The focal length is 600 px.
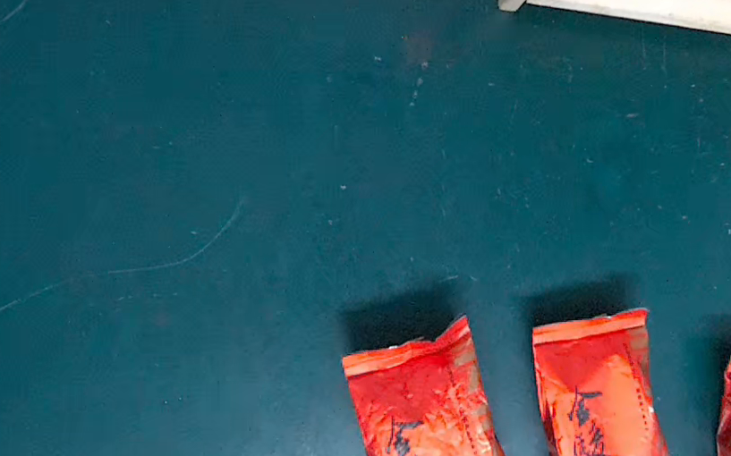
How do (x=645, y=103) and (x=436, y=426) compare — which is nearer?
(x=436, y=426)

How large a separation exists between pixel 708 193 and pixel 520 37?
0.119 metres

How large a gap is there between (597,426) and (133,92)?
23.5cm

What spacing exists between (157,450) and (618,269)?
0.212 m

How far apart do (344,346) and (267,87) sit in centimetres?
10.9

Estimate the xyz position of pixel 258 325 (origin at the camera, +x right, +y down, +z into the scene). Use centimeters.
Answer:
(-4.2, 3.8, 26.9)

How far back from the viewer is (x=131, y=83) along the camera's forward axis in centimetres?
26.6

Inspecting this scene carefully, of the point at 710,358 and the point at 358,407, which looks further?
the point at 710,358

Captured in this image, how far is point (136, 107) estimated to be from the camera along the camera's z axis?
0.266 metres

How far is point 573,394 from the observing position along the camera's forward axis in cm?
25.5

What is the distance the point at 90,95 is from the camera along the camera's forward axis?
0.871 feet

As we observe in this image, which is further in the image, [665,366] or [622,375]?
[665,366]

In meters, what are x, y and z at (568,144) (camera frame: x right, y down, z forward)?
(0.097, -0.037, 0.271)

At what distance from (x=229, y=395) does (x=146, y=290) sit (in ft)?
0.173

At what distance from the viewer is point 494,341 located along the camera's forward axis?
272 millimetres

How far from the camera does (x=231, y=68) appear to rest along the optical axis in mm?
266

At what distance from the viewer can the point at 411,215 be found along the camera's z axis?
10.61 inches

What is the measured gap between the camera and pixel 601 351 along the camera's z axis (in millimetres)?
258

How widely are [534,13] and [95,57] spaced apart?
0.188 metres

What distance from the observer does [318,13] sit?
267 mm

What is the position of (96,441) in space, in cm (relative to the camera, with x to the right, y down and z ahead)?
(-10.2, 7.8, 26.9)
